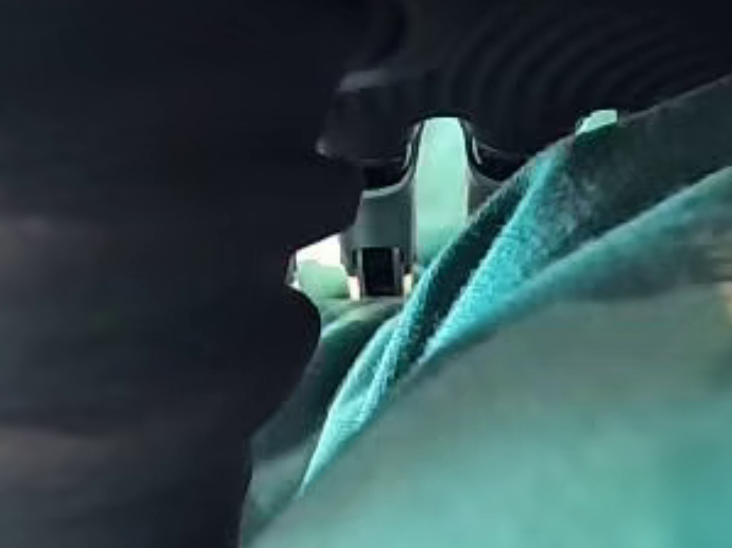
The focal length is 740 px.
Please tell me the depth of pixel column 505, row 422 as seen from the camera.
2.3 inches.
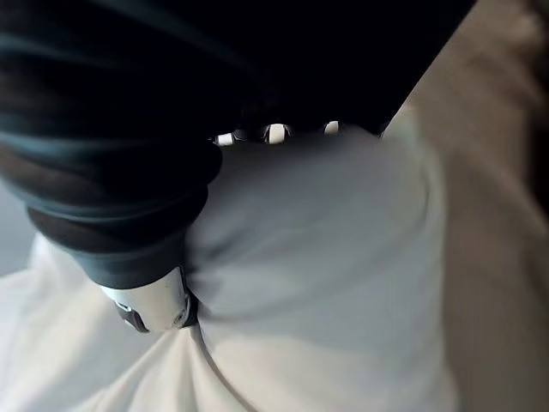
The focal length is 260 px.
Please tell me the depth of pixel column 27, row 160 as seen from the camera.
1.8 inches.
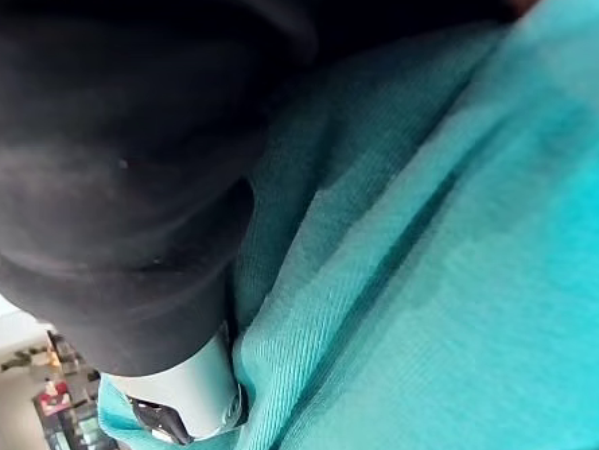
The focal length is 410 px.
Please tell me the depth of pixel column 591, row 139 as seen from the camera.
2.7 inches.
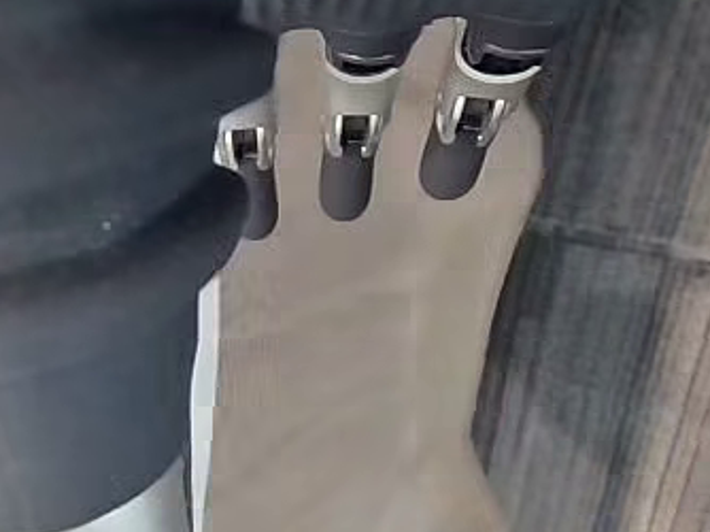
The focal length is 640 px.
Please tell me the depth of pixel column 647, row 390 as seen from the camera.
25.4 inches.
